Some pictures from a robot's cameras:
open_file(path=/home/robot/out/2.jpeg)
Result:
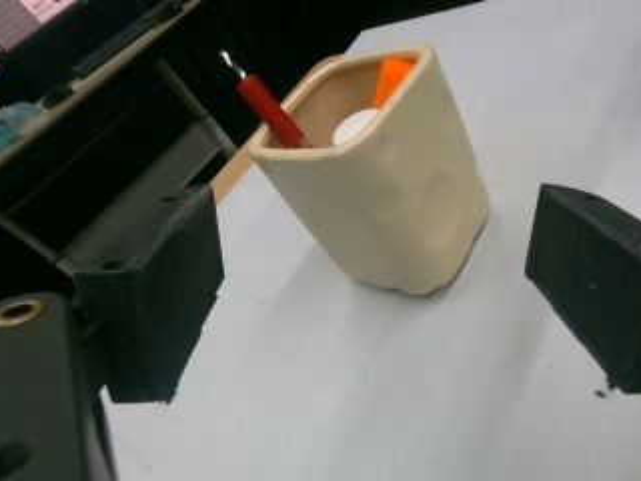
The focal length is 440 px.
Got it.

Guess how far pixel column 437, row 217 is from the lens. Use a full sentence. The depth of pixel column 437, row 217 is 20.9 centimeters.
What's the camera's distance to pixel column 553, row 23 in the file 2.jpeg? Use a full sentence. Pixel column 553, row 23 in the file 2.jpeg lies at roughly 36.2 centimeters from the camera.
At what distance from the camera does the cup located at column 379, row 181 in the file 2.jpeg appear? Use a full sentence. Measured from the camera, the cup located at column 379, row 181 in the file 2.jpeg is 18.2 centimeters away.
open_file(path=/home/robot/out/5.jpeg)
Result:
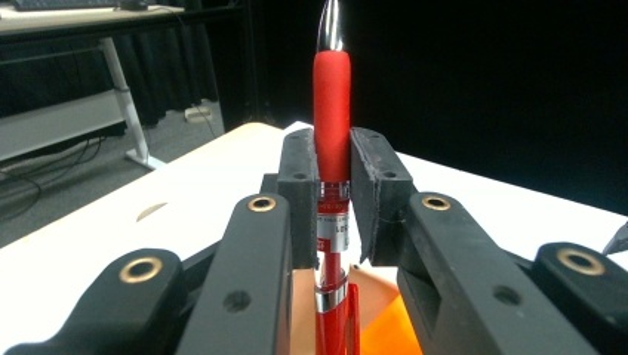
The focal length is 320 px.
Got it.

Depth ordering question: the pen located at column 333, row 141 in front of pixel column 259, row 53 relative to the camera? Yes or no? yes
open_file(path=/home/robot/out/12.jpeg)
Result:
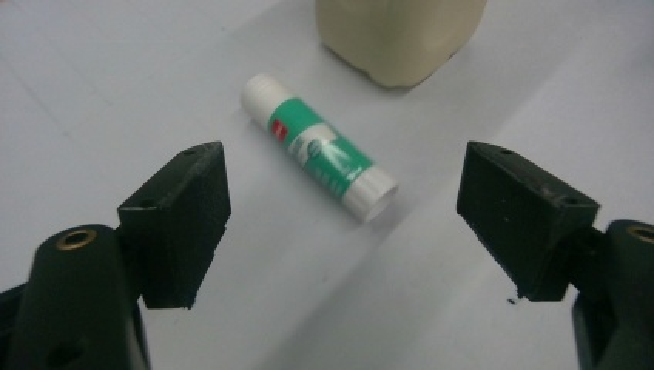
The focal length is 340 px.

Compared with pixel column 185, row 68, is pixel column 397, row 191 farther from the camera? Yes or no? no
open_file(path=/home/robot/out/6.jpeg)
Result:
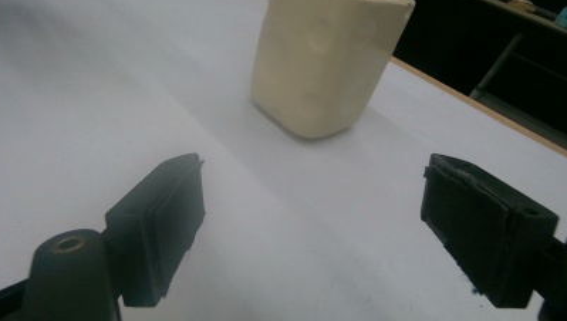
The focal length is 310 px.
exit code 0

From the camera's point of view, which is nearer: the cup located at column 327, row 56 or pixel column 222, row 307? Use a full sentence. Between pixel column 222, row 307 and the cup located at column 327, row 56, the nearer to the camera turns out to be pixel column 222, row 307.
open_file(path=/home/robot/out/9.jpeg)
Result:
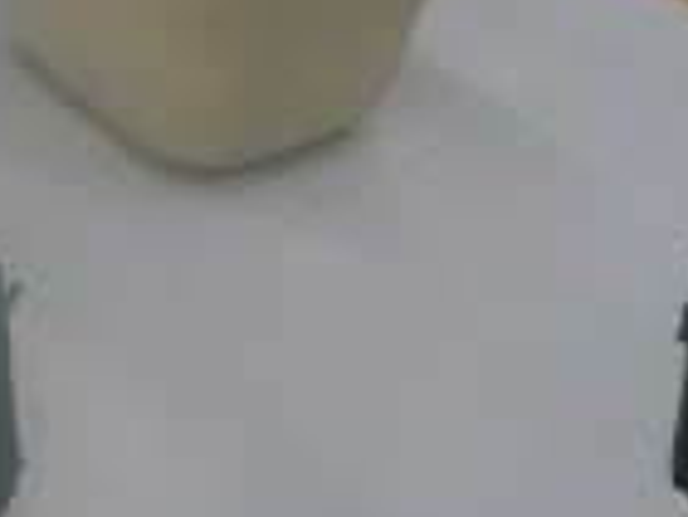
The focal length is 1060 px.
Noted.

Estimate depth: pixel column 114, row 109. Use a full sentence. In this image, the depth of pixel column 114, row 109 is roughly 23.7 centimeters.
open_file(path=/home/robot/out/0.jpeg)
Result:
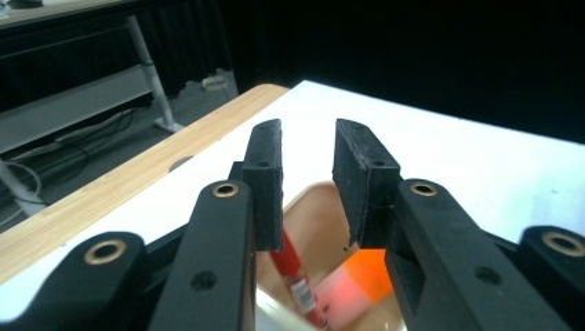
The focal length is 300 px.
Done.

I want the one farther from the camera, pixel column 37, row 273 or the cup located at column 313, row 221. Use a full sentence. Of pixel column 37, row 273 and the cup located at column 313, row 221, the one farther from the camera is pixel column 37, row 273.
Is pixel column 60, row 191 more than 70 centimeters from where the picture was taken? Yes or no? yes
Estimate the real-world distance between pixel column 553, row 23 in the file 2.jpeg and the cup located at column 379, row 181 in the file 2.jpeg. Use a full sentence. Pixel column 553, row 23 in the file 2.jpeg and the cup located at column 379, row 181 in the file 2.jpeg are 30.1 centimeters apart.
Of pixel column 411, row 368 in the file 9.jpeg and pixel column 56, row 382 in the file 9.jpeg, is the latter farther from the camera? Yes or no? no
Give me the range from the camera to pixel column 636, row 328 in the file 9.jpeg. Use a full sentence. Along the camera's viewing axis, pixel column 636, row 328 in the file 9.jpeg is 25.3 centimeters out.
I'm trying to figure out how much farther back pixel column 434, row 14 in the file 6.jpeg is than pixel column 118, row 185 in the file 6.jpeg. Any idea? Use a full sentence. The camera's distance to pixel column 434, row 14 in the file 6.jpeg is greater than its distance to pixel column 118, row 185 in the file 6.jpeg by 129.2 centimeters.
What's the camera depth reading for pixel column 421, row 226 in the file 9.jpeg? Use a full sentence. The camera's distance to pixel column 421, row 226 in the file 9.jpeg comes out to 25.8 centimeters.
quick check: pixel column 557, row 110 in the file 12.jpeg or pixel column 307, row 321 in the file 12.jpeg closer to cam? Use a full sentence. Between pixel column 557, row 110 in the file 12.jpeg and pixel column 307, row 321 in the file 12.jpeg, the one more in the foreground is pixel column 307, row 321 in the file 12.jpeg.
